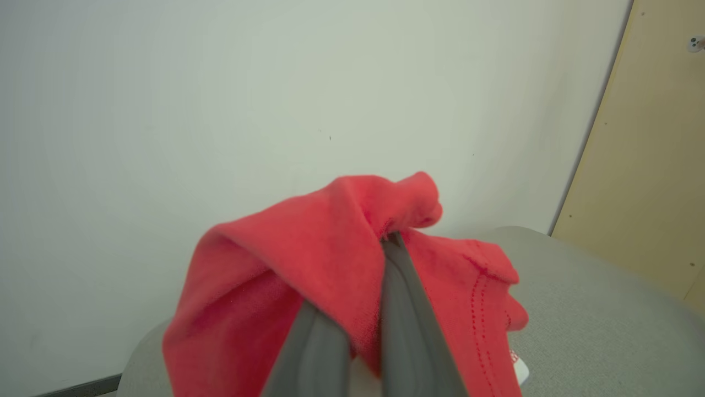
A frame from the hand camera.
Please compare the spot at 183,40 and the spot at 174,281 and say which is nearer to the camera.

The spot at 183,40.

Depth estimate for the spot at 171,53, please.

44.8 cm.

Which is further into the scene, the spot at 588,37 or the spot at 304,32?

The spot at 588,37.

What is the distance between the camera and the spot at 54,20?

37.2 cm.

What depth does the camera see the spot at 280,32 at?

49.7 cm.

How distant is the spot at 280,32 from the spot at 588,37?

96.2 cm.

